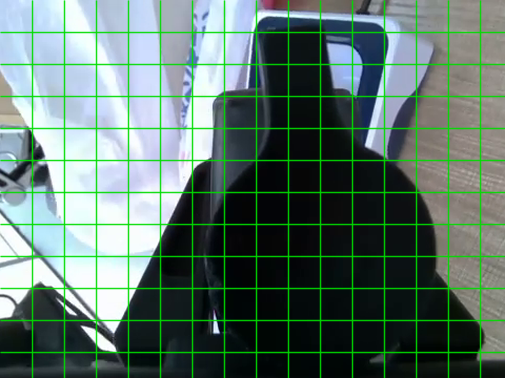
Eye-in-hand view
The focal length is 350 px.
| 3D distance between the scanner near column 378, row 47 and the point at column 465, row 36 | 7.8 centimeters |
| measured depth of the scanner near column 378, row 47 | 17.3 centimeters |
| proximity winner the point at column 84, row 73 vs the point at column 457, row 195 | The point at column 457, row 195 |
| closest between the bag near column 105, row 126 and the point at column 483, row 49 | The point at column 483, row 49 |
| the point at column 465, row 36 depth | 20.8 centimeters |
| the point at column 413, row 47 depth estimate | 18.4 centimeters |
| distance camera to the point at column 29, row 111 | 24.7 centimeters |
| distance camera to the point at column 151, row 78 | 29.0 centimeters |
